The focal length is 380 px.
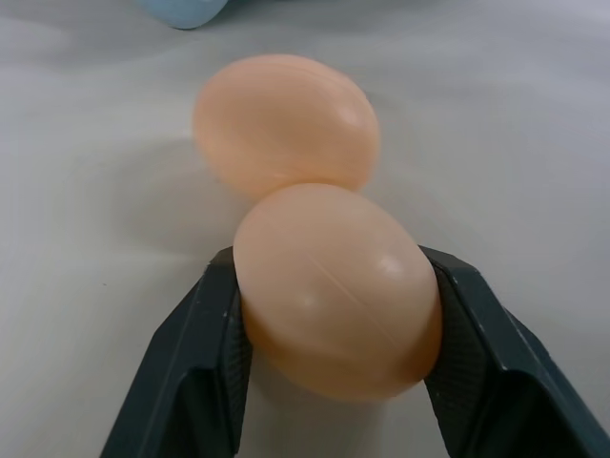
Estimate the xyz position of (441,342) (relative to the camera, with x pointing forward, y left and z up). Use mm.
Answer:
(73, -27, -22)

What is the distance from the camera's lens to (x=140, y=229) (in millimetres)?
105

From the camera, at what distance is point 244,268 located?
0.074 m

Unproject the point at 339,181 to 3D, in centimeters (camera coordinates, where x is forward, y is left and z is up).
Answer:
(9.2, -0.9, 1.2)

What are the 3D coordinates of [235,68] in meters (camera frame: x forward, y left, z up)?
(0.098, 0.018, 0.043)

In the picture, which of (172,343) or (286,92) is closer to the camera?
(172,343)

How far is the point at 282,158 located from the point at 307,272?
0.032 metres

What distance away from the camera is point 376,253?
0.071 meters

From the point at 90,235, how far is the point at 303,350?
0.235 ft

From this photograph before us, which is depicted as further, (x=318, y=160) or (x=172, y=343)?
(x=318, y=160)

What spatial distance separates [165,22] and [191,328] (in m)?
0.141

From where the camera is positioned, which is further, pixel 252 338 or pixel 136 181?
pixel 136 181

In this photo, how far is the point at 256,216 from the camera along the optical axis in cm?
8.2

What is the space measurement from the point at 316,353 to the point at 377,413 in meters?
0.026

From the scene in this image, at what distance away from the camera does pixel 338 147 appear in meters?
0.089

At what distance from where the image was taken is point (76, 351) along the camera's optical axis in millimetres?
85

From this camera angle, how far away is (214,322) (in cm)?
6.4

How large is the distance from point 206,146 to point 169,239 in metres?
0.028

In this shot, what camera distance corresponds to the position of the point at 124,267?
0.324 feet

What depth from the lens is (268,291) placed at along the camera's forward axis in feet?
0.230

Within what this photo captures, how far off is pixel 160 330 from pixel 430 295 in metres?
0.050
